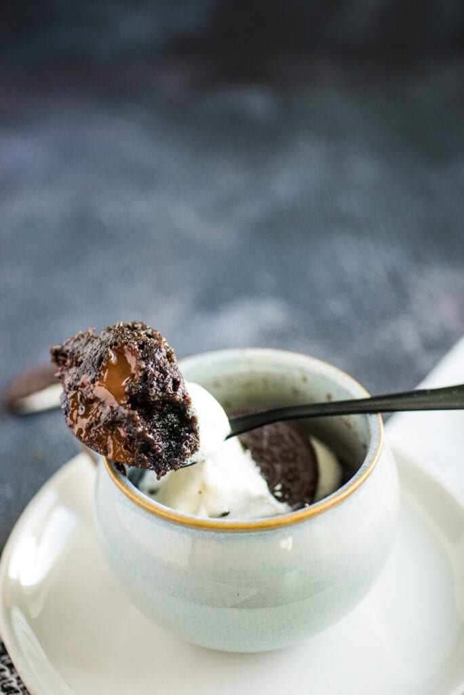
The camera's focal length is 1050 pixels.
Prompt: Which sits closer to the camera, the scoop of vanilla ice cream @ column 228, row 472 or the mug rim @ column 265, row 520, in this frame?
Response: the mug rim

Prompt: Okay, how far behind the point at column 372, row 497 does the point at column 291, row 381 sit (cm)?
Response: 6 centimetres

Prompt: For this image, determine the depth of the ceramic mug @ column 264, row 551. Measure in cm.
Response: 30 centimetres

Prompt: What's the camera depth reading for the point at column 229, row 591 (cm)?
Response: 30 centimetres

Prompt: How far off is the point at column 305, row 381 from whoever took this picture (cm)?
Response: 37 centimetres

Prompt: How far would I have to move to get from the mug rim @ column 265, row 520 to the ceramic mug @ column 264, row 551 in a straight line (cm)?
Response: 1 centimetre

